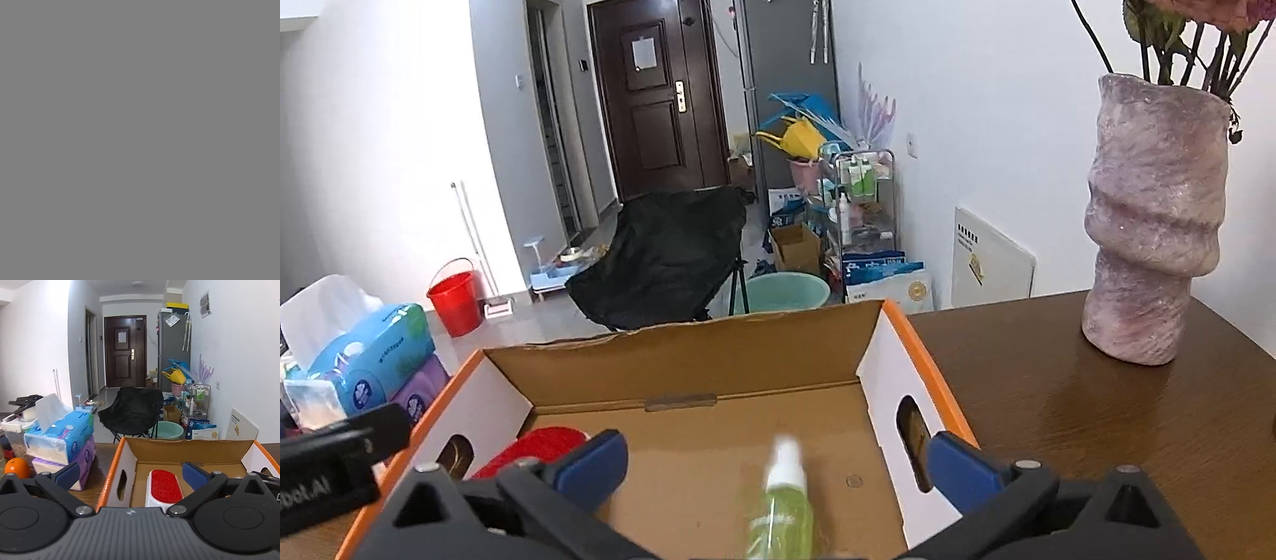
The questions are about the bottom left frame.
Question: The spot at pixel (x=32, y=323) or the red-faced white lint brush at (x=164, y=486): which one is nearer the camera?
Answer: the red-faced white lint brush at (x=164, y=486)

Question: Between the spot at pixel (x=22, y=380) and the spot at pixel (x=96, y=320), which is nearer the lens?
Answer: the spot at pixel (x=22, y=380)

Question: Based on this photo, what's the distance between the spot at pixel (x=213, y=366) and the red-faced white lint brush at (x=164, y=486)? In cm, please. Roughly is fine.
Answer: 183 cm

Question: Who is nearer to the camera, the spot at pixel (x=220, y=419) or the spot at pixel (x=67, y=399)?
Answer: the spot at pixel (x=220, y=419)

